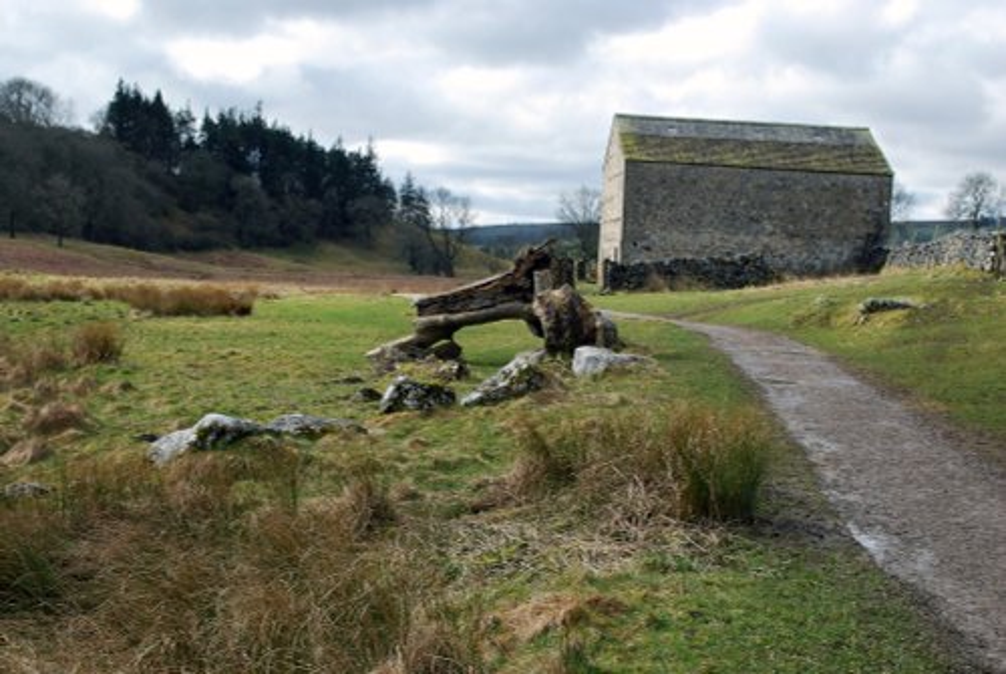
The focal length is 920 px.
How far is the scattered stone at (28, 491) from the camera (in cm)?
720.7
